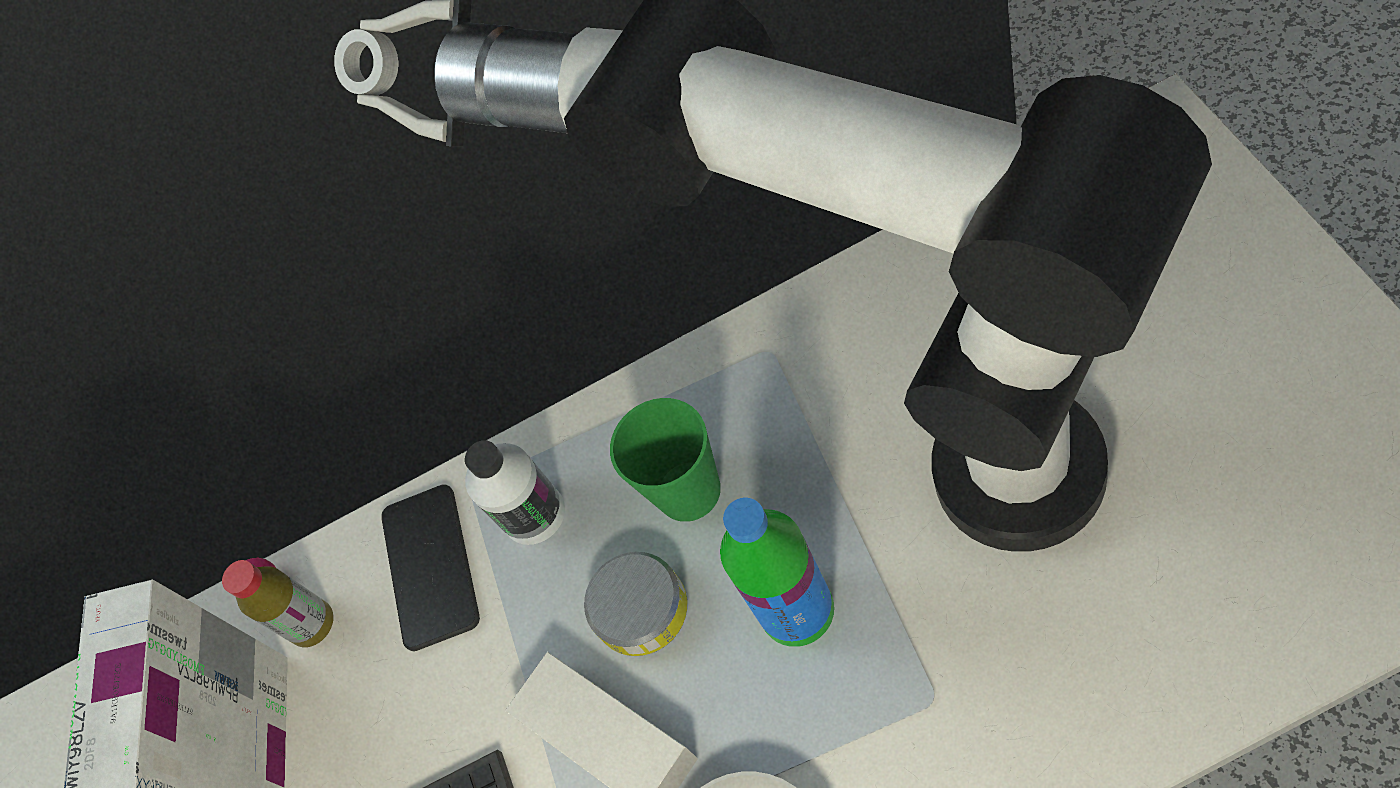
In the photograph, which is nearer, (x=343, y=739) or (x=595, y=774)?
(x=595, y=774)

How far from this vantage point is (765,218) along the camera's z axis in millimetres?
1768

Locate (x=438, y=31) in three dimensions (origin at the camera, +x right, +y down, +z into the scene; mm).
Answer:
(-263, -364, 1324)

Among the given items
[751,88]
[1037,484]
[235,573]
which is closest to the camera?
[751,88]

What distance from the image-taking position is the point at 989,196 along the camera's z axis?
74.5cm

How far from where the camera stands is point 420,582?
1214mm

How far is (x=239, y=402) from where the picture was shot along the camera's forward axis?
1.624 meters

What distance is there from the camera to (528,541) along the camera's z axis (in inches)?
47.37

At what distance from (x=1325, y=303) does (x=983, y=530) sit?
14.24 inches

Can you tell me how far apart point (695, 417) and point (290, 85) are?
54.7 centimetres

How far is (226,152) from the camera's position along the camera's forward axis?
1.332 metres

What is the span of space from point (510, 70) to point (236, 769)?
614 mm

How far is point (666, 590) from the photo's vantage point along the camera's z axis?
1115mm

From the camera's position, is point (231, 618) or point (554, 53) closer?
point (554, 53)

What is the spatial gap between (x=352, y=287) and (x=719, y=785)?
0.799 metres

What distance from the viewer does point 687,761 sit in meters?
1.059

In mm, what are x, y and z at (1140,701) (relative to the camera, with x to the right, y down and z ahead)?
(338, 236, 1013)
